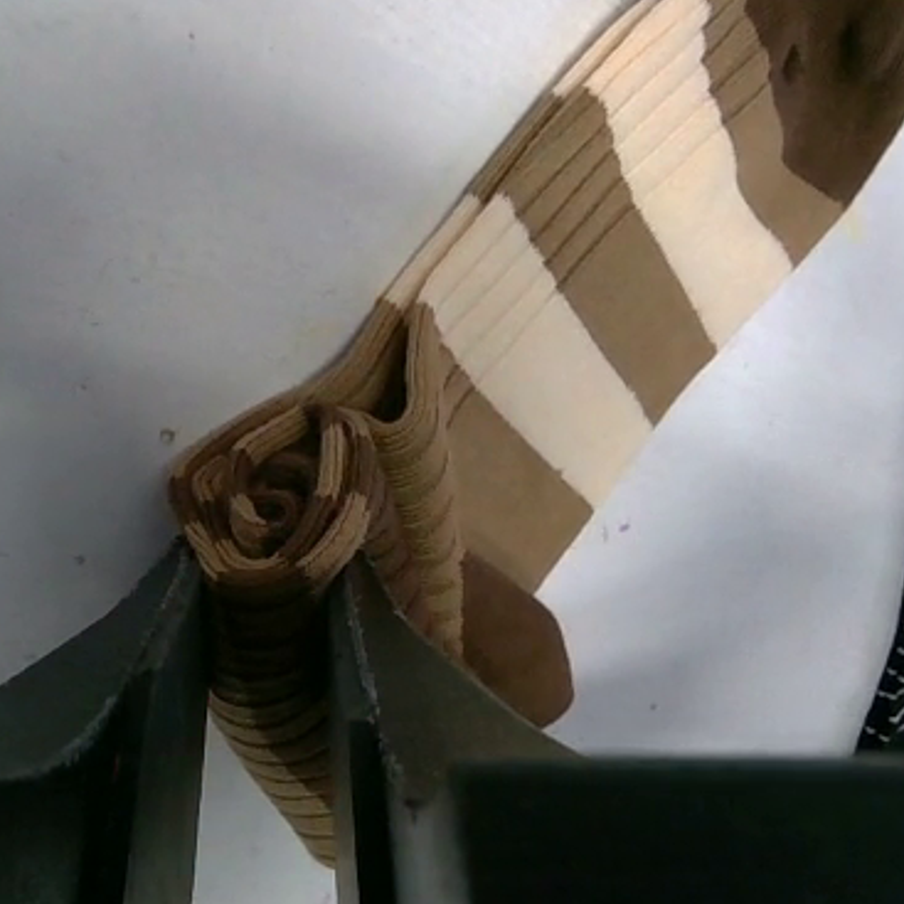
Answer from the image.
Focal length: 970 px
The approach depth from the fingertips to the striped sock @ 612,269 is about 6 cm.
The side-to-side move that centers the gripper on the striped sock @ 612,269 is 6 cm to the right.
